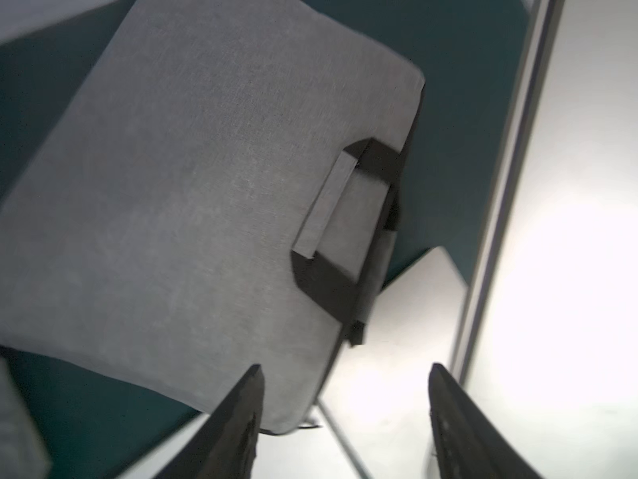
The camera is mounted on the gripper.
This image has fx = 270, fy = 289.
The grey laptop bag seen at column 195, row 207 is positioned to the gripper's left.
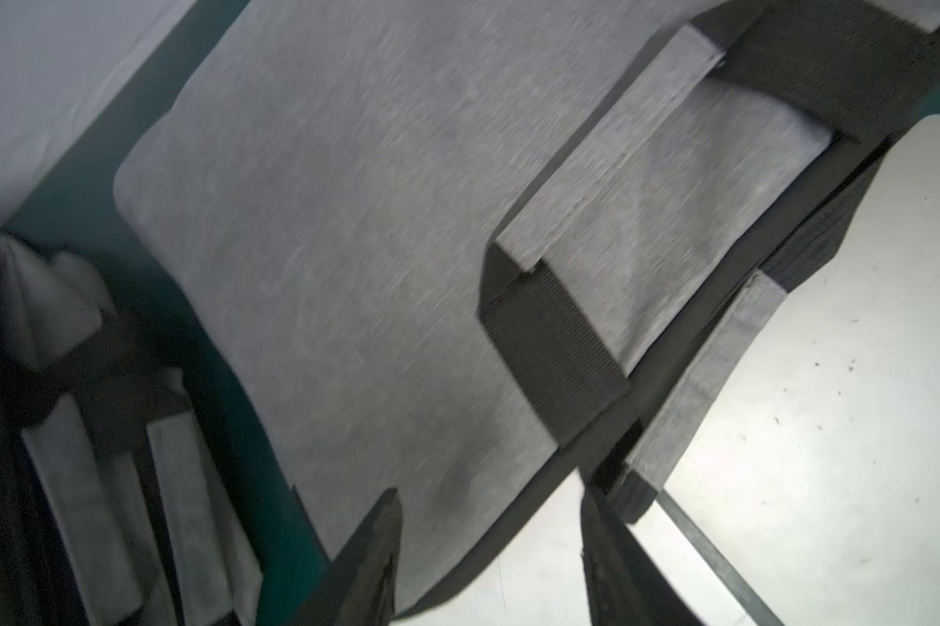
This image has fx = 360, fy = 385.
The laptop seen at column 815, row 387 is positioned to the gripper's right.
